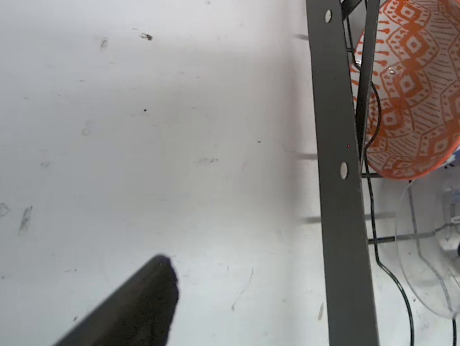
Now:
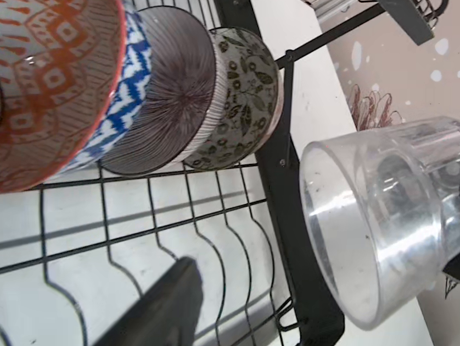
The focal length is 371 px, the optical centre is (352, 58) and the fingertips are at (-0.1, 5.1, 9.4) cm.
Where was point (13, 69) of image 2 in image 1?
[380, 77]
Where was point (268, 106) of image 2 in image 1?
out of view
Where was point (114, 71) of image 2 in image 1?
out of view
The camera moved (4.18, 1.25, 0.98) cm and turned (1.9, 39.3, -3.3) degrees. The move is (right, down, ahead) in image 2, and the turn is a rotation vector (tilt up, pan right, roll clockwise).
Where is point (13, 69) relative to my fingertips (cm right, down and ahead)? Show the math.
Match in image 1: (380, 77)
Lens distortion: small
Without the rotation = (380, 77) rotated by (-1.9, -39.3, 3.3) degrees = (90, 89)
Shift in x = 90 - 13 = 77 px
Pixels from centre = 90 - 352 = -262 px
Depth = (focal length × move right - pixels from centre × move ahead) / shift = (371 × 4.18 - (-262) × 0.98) / 77 = (1550.78 - (-256.76)) / 77 = 1807.54 / 77 = 23.5 cm
Right of the camera = (x - centre x) × depth / focal length = (13 - 352) × 23.5 / 371 = -21.5 cm
Down from the camera = (y - centre y) × depth / focal length = (69 - 58) × 23.5 / 371 = 0.7 cm
From the fingertips = (right, down, depth) - fingertips = (-21.5, 0.7, 23.5) - (-0.1, 5.1, 9.4) = (-21.4, -4.4, 14.1) cm
Would the fingertips close on that exact spot? no
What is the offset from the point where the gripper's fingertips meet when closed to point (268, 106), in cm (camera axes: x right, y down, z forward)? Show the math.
Match in image 1: out of view, so can't triangulate
Depth by eye ≈ 35.2 cm
Right of the camera ≈ -8.0 cm
Down from the camera ≈ 4.3 cm
From the fingertips = (right, down, depth) - fingertips = (-8.0, 4.3, 35.2) - (-0.1, 5.1, 9.4) = (-7.9, -0.8, 25.8) cm
Would the fingertips close on that exact spot? no
